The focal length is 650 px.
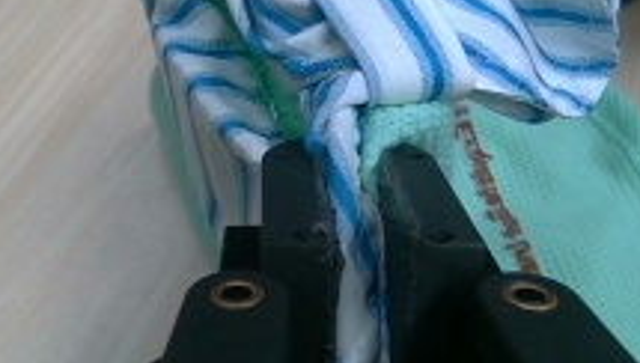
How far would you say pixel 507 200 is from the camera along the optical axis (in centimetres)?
21.1

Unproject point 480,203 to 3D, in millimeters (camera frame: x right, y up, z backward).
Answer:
(51, -7, -209)

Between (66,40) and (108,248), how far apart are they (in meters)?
0.085

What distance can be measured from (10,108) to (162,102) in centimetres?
5.2

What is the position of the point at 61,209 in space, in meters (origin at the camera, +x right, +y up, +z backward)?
(-0.083, -0.009, -0.201)

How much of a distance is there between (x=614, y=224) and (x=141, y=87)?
0.164 metres

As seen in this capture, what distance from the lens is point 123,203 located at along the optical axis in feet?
0.668

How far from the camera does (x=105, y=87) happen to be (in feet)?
0.731

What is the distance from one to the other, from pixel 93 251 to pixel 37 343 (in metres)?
0.031

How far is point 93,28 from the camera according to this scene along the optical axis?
0.767ft

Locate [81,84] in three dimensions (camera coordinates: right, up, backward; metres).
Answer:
(-0.085, 0.034, -0.222)

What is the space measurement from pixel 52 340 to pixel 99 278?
0.072 feet

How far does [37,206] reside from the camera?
20.1 centimetres

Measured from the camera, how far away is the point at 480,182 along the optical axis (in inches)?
8.35

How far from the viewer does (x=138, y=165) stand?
0.690ft

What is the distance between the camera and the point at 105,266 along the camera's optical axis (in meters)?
0.194

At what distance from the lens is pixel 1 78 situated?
221mm

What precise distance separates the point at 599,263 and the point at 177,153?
13.8 centimetres
